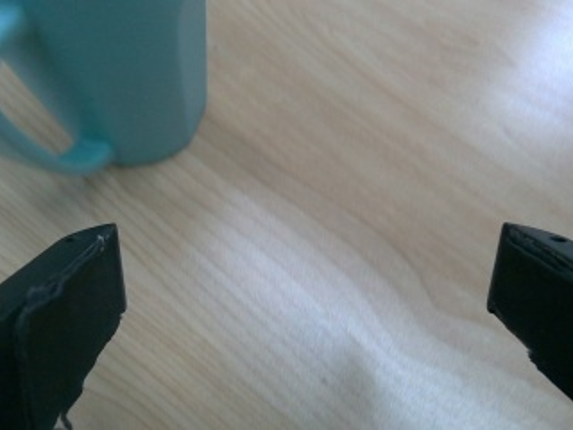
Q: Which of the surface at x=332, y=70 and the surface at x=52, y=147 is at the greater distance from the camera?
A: the surface at x=332, y=70
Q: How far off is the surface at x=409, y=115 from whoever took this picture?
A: ~0.214 m
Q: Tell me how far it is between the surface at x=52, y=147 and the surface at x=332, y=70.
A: ~0.156 m
